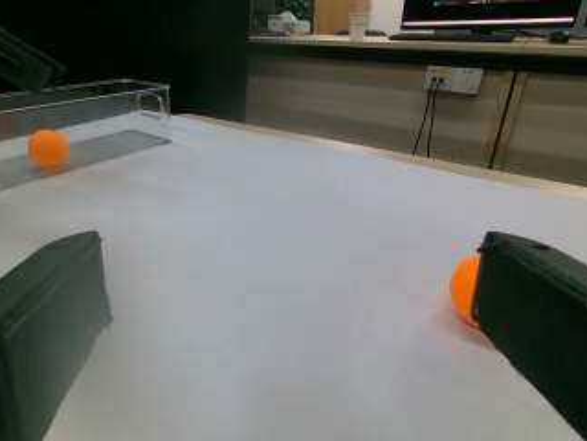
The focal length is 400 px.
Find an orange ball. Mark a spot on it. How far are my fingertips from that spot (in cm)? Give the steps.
Where the fingertips would meet: pixel (283, 243), depth ≈ 11.2 cm
Orange ball: pixel (48, 146), depth ≈ 40.3 cm
Ahead = object depth − fingertip depth = 40.3 − 11.2 = 29.1 cm
Right of the fingertips ≈ -21.6 cm
Down from the fingertips ≈ -8.2 cm
Total distance = √(ahead² + right² + down²) = √(29.1² + (-21.6)² + (-8.2)²) = 37.2 cm
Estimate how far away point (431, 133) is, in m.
1.52
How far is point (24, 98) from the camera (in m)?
0.45
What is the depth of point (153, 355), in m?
0.20
